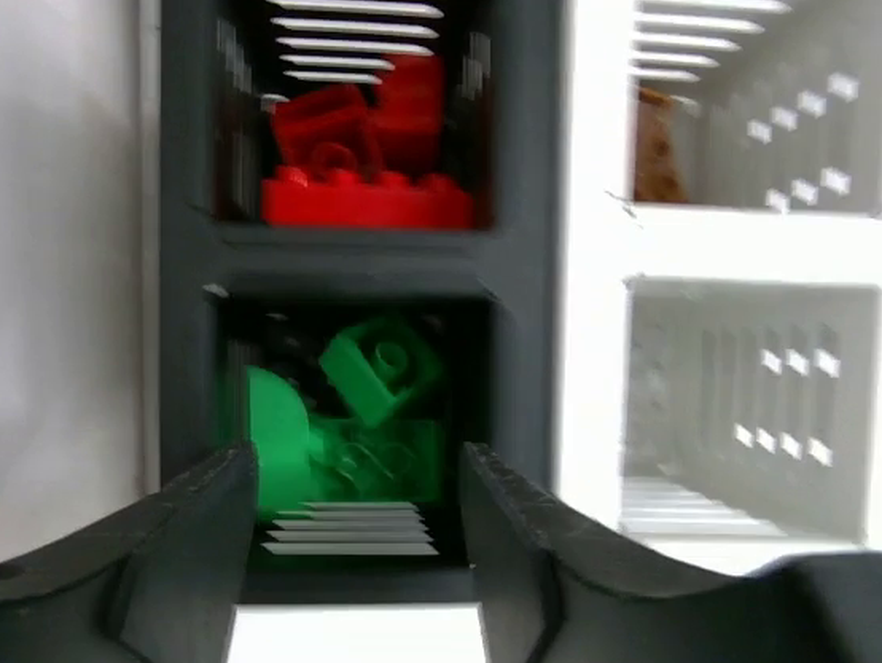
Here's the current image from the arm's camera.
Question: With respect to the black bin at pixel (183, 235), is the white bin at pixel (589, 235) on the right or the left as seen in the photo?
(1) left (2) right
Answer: 2

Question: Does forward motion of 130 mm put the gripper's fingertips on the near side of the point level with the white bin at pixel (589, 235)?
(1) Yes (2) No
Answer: 2

